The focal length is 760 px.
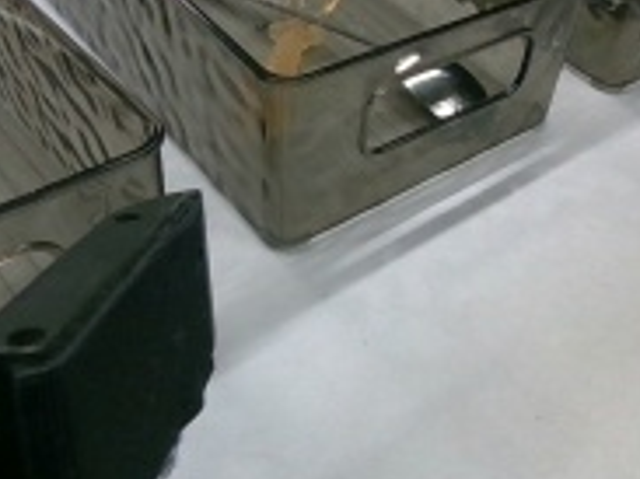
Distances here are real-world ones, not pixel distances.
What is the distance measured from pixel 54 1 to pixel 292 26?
4.53 inches

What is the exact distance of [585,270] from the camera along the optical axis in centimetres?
27.9

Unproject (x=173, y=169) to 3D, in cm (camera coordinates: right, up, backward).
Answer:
(-5.6, 2.8, -31.0)

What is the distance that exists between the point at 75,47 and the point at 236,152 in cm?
6.2

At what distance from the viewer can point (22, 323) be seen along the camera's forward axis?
7.5cm

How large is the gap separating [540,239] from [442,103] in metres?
0.08

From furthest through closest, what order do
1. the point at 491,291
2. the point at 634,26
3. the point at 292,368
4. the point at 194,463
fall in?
the point at 634,26
the point at 491,291
the point at 292,368
the point at 194,463

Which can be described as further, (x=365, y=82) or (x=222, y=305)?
(x=222, y=305)

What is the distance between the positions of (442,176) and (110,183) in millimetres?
152

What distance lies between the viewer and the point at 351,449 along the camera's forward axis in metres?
0.23

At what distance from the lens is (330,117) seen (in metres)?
0.24

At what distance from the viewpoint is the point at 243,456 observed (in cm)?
22.9

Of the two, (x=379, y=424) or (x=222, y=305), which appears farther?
(x=222, y=305)

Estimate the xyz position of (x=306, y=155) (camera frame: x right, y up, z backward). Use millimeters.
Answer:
(-4, 28, -252)

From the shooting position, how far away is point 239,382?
24.6 centimetres

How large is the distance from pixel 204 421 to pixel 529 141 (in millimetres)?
186

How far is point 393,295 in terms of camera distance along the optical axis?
270 mm

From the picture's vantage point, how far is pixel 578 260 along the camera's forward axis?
28.2 cm

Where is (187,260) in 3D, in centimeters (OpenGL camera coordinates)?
(-1.6, -0.2, -9.6)

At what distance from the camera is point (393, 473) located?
0.23 m

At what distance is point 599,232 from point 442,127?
0.08 meters

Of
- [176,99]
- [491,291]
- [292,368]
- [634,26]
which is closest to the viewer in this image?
[292,368]

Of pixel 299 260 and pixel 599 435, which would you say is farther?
pixel 299 260
